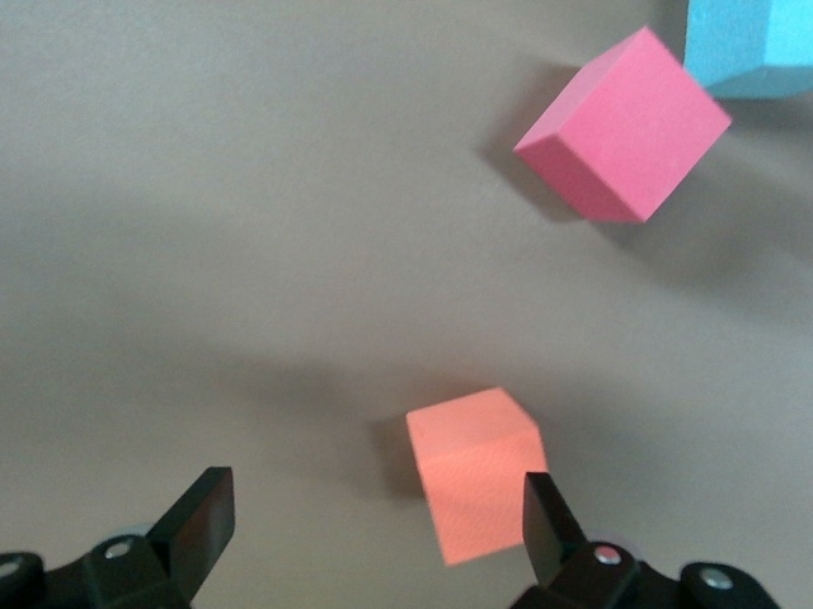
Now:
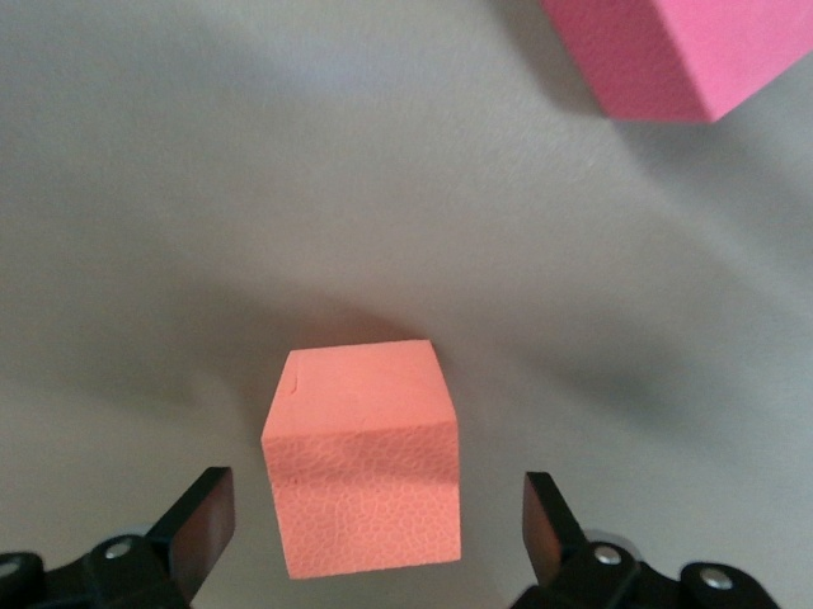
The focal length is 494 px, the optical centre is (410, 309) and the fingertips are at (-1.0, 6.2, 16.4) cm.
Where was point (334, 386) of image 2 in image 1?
[451, 427]
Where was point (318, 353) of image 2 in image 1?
[429, 410]
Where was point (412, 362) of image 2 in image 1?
[494, 402]
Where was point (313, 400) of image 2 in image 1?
[439, 436]
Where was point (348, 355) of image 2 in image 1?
[450, 408]
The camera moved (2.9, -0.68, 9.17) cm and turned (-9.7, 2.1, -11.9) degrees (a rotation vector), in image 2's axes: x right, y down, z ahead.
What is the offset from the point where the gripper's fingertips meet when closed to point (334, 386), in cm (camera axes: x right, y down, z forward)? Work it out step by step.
In image 1: (451, 427)
Lens distortion: small
Corrected for the turn = (451, 427) rotated by (9.7, -2.1, 11.9) degrees = (416, 346)
Disparity in x = 416 - 334 = 82 px
Pixels from centre = 416 - 410 = 6 px
Depth = (focal length * move right - pixels from centre * move ahead) / disparity = (494 * 2.9 - 6 * 9.17) / 82 = (1432.6 - 55.02) / 82 = 1377.58 / 82 = 16.8 cm
Right of the camera = (x - centre x) * depth / focal length = (334 - 410) * 16.8 / 494 = -2.6 cm
Down from the camera = (y - centre y) * depth / focal length = (386 - 309) * 16.8 / 494 = 2.6 cm
From the fingertips = (right, down, depth) - fingertips = (-2.6, 2.6, 16.8) - (-1.0, 6.2, 16.4) = (-1.6, -3.6, 0.4) cm
Between the fingers? no
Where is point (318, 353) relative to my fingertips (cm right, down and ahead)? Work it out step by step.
In image 1: (429, 410)
Lens distortion: small
Corrected for the turn = (429, 410) rotated by (9.7, -2.1, 11.9) degrees = (399, 325)
Disparity in x = 399 - 318 = 81 px
Pixels from centre = 399 - 410 = -11 px
Depth = (focal length * move right - pixels from centre * move ahead) / disparity = (494 * 2.9 - (-11) * 9.17) / 81 = (1432.6 - (-100.87)) / 81 = 1533.47 / 81 = 18.9 cm
Right of the camera = (x - centre x) * depth / focal length = (318 - 410) * 18.9 / 494 = -3.5 cm
Down from the camera = (y - centre y) * depth / focal length = (353 - 309) * 18.9 / 494 = 1.7 cm
From the fingertips = (right, down, depth) - fingertips = (-3.5, 1.7, 18.9) - (-1.0, 6.2, 16.4) = (-2.5, -4.5, 2.5) cm
Between the fingers? no
